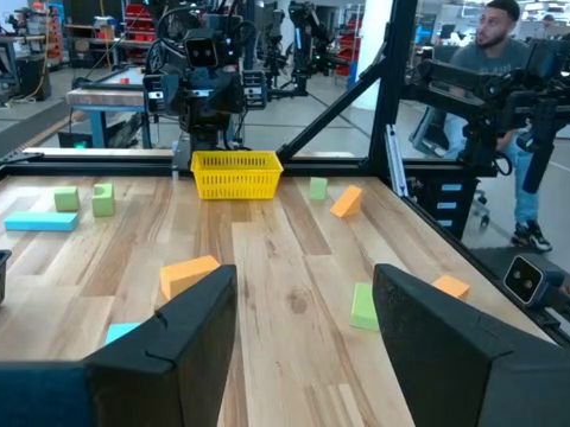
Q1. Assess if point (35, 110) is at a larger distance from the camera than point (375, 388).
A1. yes

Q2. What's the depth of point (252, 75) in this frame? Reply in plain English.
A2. Close to 56.8 centimetres.

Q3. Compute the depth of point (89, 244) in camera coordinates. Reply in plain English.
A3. It's roughly 50.0 centimetres from the lens.

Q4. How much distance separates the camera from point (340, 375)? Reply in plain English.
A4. It's roughly 33.5 centimetres from the lens.

